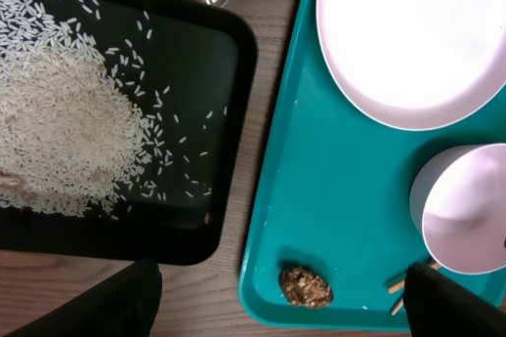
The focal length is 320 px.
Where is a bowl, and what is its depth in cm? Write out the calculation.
Pixel: (482, 189)
Edge pixels: (481, 146), (481, 273)
Apparent span = 273 - 146 = 127 px
Real span ≈ 11.7 cm
Depth = focal length × real span / apparent span = 320 × 11.7 / 127 = 29.5 cm
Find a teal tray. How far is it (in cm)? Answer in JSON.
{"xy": [332, 225], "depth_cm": 30.2}
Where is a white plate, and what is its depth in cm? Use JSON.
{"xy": [425, 43], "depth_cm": 26.2}
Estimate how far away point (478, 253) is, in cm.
29.9
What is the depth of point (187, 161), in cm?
25.8
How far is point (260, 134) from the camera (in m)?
0.266
